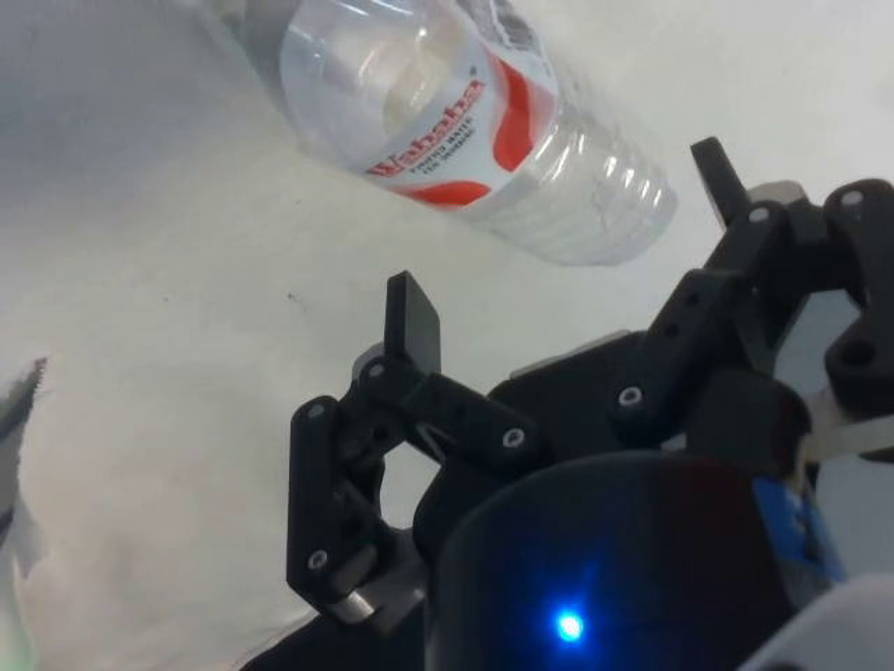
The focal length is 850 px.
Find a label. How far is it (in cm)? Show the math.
Position in the image: (472, 136)
Endpoints: (422, 202), (525, 25)
Size in the image = √((525 - 422)² + (202 - 25)²) = 205 px
Actual size ≈ 6.1 cm
Depth = focal length · actual size / size in the image = 850 · 6.1 / 205 = 25.3 cm
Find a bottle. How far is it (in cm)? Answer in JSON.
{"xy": [439, 101], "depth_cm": 22.2}
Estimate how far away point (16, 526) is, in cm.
38.3
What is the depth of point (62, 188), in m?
0.273
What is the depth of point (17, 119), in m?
0.247
